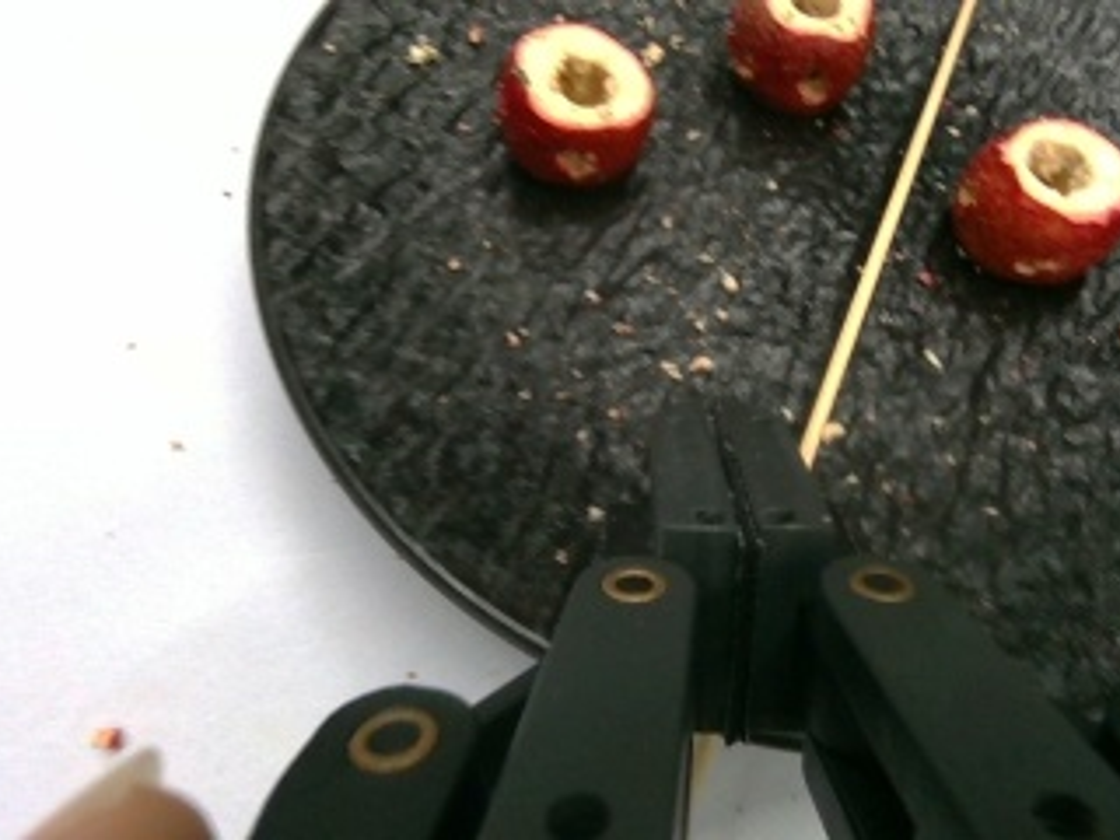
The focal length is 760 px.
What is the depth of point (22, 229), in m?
0.150
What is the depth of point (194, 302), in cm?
14.6
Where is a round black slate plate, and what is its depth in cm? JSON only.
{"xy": [1118, 481], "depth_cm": 13.0}
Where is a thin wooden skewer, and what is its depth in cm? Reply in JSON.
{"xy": [834, 379], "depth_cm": 13.9}
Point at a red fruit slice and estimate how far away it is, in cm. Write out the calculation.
Location: (575, 92)
Endpoints: (498, 105), (652, 105)
Size in the image = 652 − 498 = 154 px
Real size ≈ 2.9 cm
Depth = focal length × real size ÷ size in the image = 760 × 2.9 ÷ 154 = 14.3 cm
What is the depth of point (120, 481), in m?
0.130
